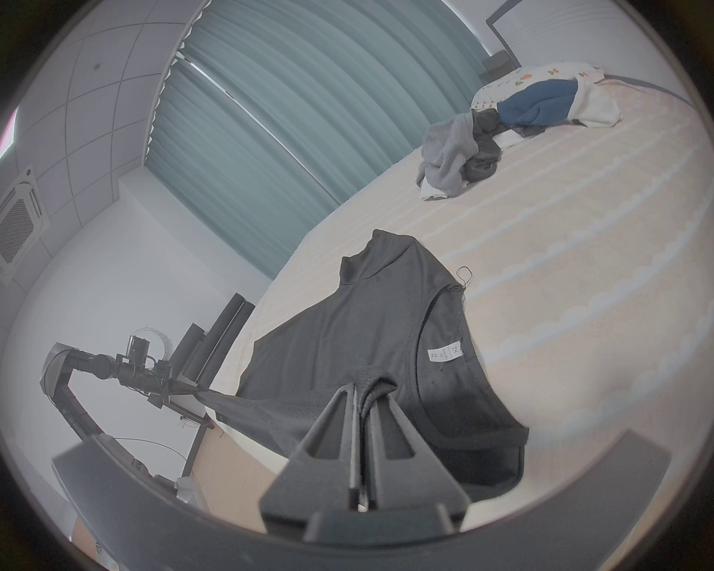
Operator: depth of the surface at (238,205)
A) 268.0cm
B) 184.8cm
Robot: B
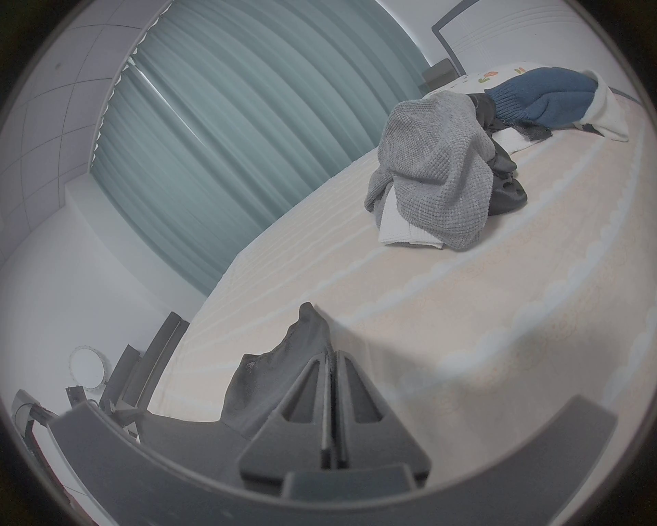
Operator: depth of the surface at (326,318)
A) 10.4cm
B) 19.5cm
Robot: B
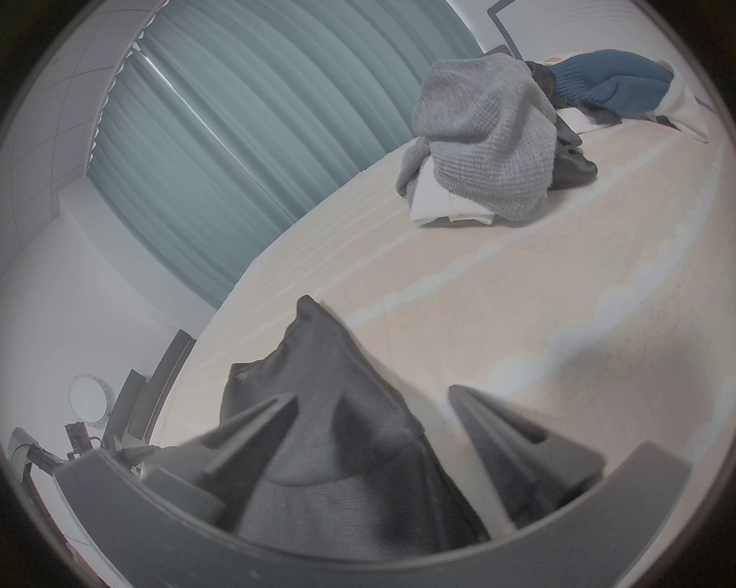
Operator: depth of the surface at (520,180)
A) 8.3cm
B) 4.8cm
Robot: A
